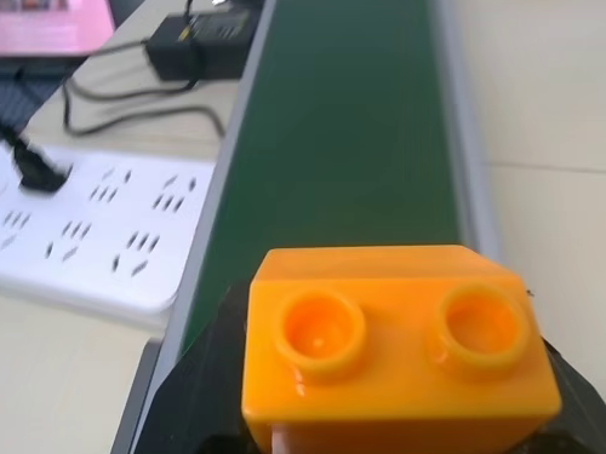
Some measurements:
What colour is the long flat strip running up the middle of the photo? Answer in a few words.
Dark green
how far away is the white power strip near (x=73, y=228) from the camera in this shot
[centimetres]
27.4
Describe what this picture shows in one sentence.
An orange gripper part with two round raised rings is in front of a long dark green strip with grey edges, with a white power strip, black cables and a black box on the pale surface to the left.
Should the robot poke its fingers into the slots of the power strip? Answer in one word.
No
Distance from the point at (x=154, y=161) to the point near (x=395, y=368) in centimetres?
27.2
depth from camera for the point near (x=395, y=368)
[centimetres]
5.8
